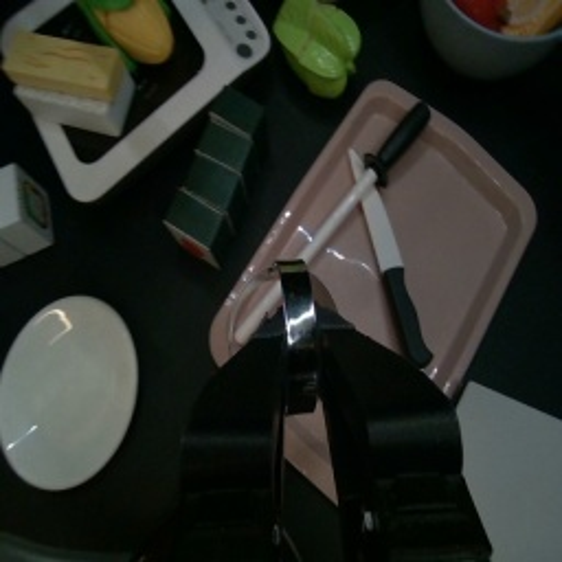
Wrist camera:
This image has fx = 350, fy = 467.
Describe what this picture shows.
A black gripper holds a shiny metal object above a dark table with a pink tray holding a knife and a rod with a black handle, along with a white plate and several food-like items.
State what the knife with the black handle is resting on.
The knife is lying on the pink tray.
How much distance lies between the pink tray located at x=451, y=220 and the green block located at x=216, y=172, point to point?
Roughly 17.3 centimetres.
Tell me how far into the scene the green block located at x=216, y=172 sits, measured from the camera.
Roughly 22.6 centimetres.
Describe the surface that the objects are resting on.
A dark, black tabletop.
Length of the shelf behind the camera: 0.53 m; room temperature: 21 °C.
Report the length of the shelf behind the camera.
The shelf behind the camera is 0.53 m long.
